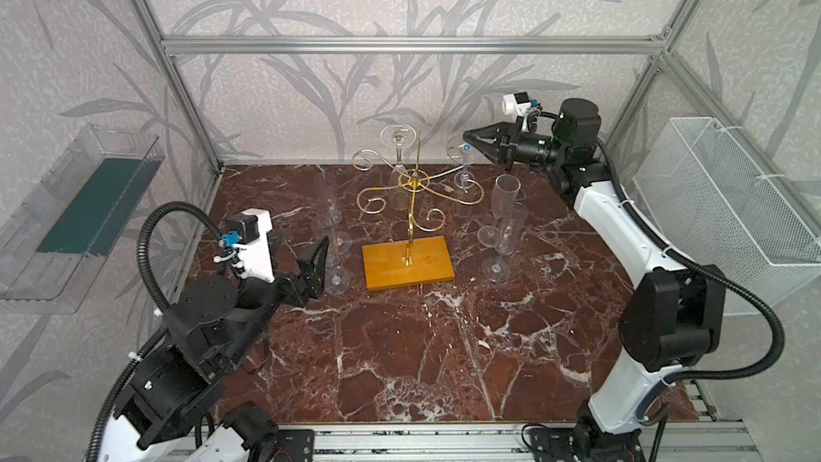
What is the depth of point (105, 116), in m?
0.82
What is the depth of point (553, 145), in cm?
70.8
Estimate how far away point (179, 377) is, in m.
0.43
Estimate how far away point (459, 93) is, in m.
1.10
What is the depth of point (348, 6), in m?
0.92
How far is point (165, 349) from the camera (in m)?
0.46
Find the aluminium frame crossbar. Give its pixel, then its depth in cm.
(626, 44), 96.0 cm
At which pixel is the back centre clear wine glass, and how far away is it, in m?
(398, 136), 0.812 m
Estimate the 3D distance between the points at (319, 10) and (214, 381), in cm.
79.6
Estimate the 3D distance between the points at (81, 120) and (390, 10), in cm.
66.6
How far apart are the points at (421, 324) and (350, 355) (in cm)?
17.2
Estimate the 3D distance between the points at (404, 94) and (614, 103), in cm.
58.9
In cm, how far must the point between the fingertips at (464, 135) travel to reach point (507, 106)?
9.7
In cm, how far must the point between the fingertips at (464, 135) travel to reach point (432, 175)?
9.8
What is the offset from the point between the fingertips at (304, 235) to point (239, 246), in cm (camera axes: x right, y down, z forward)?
-5.2, 0.2, -12.5
